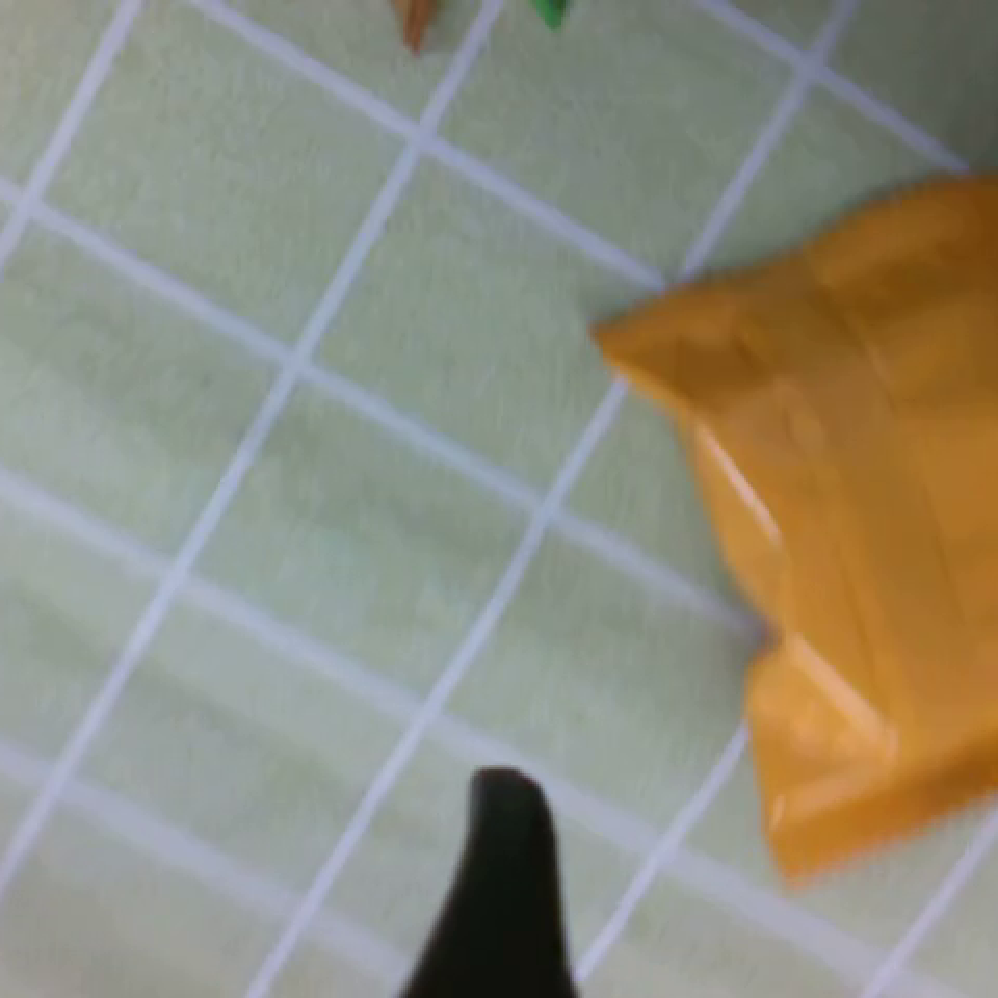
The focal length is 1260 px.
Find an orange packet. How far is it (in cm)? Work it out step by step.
Pixel: (870, 541)
Edges: (805, 244), (992, 791)
Apparent span = sqrt((992 - 805)^2 + (791 - 244)^2) = 578 px
Real span ≈ 9.0 cm
Distance from the camera = focal length * real span / apparent span = 1260 * 9.0 / 578 = 19.6 cm
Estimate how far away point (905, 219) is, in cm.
20.1
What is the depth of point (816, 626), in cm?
19.0
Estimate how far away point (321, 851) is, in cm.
21.7
